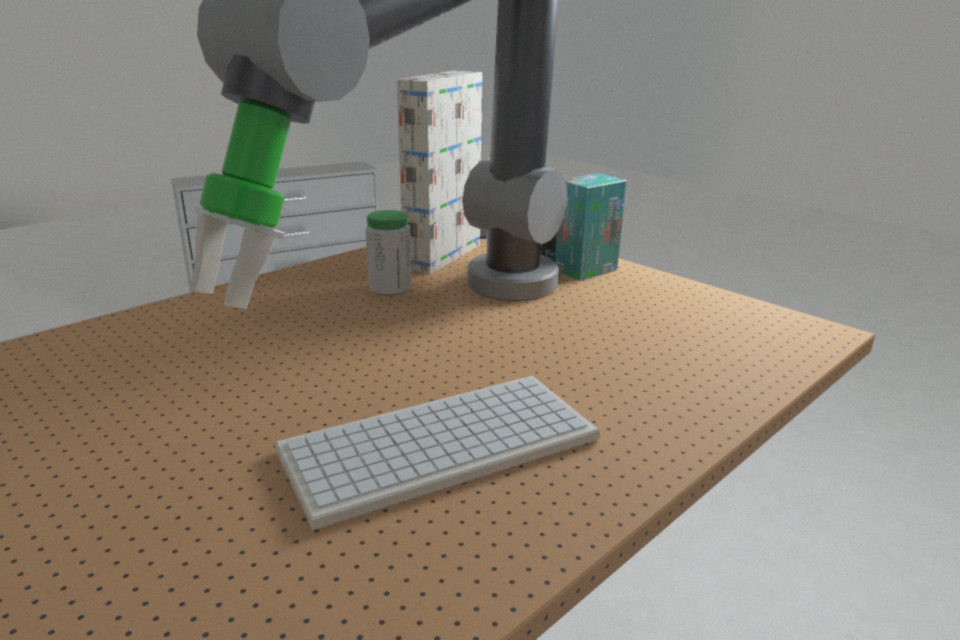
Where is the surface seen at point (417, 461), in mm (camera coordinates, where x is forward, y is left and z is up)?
(668, 59, -133)

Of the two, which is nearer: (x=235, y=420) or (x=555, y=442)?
(x=555, y=442)

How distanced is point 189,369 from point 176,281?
10.216ft

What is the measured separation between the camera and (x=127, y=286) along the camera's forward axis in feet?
11.933

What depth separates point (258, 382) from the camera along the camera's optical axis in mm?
835

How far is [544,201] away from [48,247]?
411.5 centimetres

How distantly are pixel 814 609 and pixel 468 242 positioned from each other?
129.6 centimetres

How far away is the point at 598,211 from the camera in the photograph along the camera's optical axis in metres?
1.120

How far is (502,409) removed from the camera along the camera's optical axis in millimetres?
755

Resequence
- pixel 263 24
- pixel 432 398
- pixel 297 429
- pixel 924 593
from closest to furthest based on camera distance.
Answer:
pixel 263 24 → pixel 297 429 → pixel 432 398 → pixel 924 593

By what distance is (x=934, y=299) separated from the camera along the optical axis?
3.615m

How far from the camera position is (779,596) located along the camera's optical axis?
5.871 ft

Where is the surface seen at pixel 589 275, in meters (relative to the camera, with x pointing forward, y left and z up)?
(1.159, -0.179, 0.073)

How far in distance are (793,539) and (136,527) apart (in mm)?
1856

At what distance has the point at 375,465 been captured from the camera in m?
0.661

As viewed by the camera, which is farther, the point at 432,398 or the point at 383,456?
the point at 432,398

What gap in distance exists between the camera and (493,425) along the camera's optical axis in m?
0.726

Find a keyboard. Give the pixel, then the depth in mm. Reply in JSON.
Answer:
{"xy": [427, 448], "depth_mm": 690}
